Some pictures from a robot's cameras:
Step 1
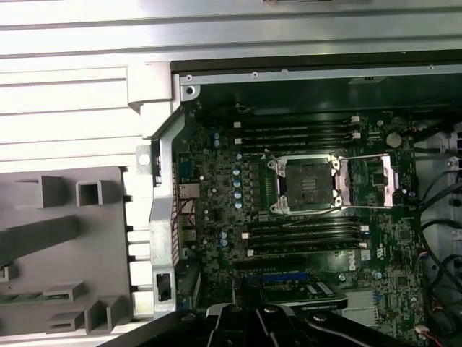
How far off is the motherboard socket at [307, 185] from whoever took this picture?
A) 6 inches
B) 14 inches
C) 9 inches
B

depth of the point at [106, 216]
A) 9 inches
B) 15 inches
B

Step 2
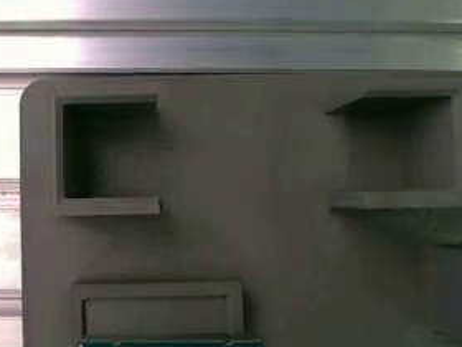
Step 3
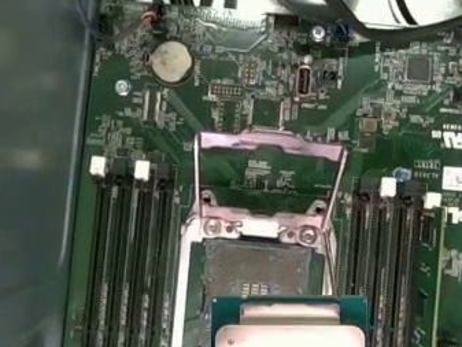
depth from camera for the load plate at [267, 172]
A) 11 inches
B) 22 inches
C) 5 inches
A

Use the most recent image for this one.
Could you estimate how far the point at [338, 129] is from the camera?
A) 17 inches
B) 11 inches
B

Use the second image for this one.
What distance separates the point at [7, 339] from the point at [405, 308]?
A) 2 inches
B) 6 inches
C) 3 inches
B

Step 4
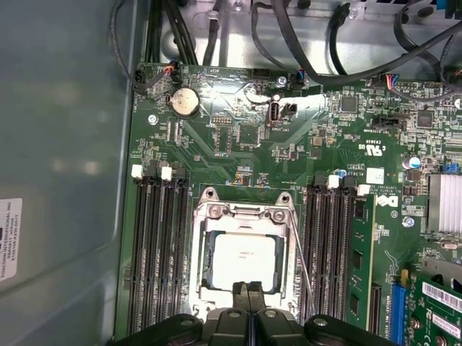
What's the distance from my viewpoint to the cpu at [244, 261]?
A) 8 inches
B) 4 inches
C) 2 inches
A

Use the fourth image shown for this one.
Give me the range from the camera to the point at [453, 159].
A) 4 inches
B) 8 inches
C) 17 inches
B

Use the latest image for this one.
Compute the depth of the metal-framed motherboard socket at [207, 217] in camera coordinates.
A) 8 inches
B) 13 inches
A

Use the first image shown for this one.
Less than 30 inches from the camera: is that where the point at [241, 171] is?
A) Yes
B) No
A

